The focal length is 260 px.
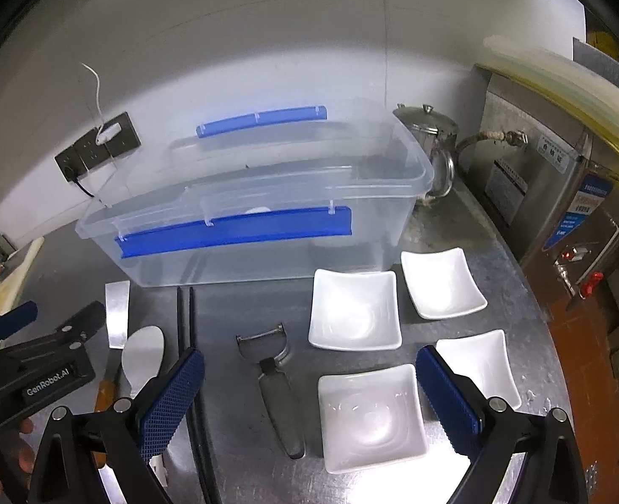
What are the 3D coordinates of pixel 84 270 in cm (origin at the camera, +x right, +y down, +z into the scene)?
(-40.6, 2.1, 33.7)

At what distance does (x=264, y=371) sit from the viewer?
222 millimetres

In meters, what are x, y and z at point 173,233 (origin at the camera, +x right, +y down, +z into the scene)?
(-0.130, -0.020, 0.225)

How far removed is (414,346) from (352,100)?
16.35 inches

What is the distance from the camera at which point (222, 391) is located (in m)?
0.219

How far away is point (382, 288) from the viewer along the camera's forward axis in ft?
0.819

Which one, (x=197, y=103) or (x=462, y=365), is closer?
(x=462, y=365)

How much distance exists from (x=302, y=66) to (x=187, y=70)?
0.671ft

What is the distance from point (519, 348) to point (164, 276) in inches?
17.50

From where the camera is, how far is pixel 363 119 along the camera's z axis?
442 mm

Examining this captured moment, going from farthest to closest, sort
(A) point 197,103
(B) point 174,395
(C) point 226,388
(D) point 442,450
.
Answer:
(A) point 197,103, (C) point 226,388, (D) point 442,450, (B) point 174,395

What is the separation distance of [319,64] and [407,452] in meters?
0.532

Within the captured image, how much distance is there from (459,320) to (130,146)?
0.651 metres

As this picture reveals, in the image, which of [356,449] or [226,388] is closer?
[356,449]

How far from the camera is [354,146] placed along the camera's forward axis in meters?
0.479

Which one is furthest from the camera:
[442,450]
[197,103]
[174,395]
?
[197,103]

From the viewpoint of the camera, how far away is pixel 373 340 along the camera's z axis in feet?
0.716

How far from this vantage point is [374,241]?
25.9 cm

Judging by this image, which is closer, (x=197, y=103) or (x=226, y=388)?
(x=226, y=388)

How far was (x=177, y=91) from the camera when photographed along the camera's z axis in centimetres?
37.1

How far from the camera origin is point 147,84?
13.54 inches

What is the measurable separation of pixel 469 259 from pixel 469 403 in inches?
11.88

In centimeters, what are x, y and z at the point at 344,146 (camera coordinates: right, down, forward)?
(6.8, -20.8, 48.0)
